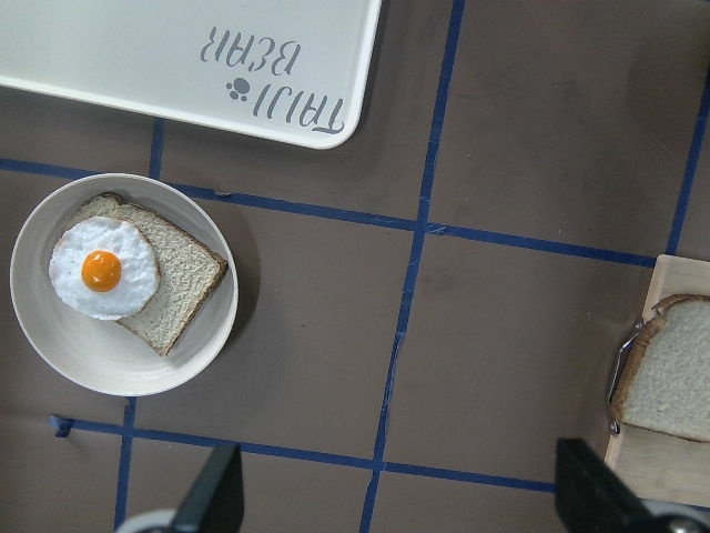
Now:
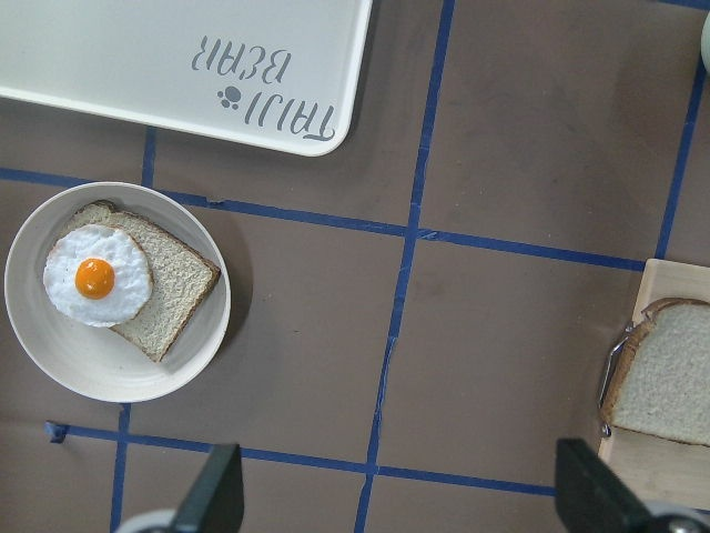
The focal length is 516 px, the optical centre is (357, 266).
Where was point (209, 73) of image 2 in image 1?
[217, 65]
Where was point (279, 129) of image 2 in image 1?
[287, 121]
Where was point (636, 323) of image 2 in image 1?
[646, 320]
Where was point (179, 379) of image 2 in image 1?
[185, 373]
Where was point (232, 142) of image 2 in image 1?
[240, 134]
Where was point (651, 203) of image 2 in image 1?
[662, 199]
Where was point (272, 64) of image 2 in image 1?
[281, 56]
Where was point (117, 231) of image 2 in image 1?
[124, 223]
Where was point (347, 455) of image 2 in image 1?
[354, 451]
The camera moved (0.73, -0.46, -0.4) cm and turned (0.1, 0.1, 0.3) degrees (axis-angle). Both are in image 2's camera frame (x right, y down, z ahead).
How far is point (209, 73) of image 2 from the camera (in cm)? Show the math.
Match in image 1: (217, 65)
Lens distortion: small
With the camera's turn undone = (217, 65) rotated by (-0.1, -0.1, -0.3) degrees = (215, 67)
Disparity in x = 215 - 209 = 6 px, too small to triangulate
Depth by eye ~ 45.2 cm
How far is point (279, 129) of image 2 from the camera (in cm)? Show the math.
Match in image 1: (287, 121)
Lens distortion: small
With the camera's turn undone = (287, 121) rotated by (-0.1, -0.1, -0.3) degrees = (285, 122)
Disparity in y = 122 - 129 = -7 px, too small to triangulate
Depth by eye ~ 46.0 cm
